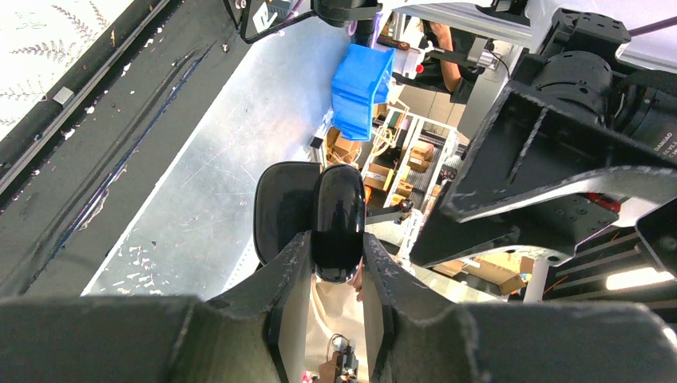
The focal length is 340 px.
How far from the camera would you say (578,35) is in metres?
0.275

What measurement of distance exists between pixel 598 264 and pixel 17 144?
4245 millimetres

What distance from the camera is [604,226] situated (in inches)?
8.52

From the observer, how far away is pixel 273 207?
0.151 metres

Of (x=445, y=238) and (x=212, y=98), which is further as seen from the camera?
(x=212, y=98)

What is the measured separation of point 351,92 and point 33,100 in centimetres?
65.6

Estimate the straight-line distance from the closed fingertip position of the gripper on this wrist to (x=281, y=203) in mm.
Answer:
28

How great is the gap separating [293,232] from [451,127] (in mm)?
4552

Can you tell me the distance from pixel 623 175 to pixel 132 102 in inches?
14.99

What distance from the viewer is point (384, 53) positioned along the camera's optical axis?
2.753 ft

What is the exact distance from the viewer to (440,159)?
4226 millimetres

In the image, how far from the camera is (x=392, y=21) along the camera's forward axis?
123.3 centimetres

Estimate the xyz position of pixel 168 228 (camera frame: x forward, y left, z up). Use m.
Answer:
(0.441, 0.222, -0.043)

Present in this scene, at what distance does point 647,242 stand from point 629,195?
6.1 centimetres

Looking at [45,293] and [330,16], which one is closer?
[45,293]

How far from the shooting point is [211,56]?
40.1 centimetres

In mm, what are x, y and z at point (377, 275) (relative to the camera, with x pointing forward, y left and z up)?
(96, -10, -22)

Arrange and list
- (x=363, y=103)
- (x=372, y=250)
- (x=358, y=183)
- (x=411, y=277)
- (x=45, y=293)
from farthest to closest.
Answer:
(x=363, y=103), (x=45, y=293), (x=358, y=183), (x=372, y=250), (x=411, y=277)

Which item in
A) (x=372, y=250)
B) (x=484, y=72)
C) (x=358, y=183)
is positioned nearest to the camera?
(x=372, y=250)

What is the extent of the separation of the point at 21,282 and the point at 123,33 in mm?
228

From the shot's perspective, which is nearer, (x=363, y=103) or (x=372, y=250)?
(x=372, y=250)

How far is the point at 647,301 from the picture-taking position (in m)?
2.668

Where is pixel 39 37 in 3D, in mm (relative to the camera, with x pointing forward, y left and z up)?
(237, 209, 110)

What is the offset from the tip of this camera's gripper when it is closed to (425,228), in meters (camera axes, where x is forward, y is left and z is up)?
(0.081, -0.060, -0.004)

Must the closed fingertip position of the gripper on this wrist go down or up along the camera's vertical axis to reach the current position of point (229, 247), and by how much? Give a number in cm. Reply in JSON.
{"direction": "down", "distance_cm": 7.8}

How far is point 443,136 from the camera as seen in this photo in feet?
14.548

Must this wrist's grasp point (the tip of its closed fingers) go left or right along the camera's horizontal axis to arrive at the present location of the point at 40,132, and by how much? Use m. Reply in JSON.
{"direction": "left", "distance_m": 0.226}
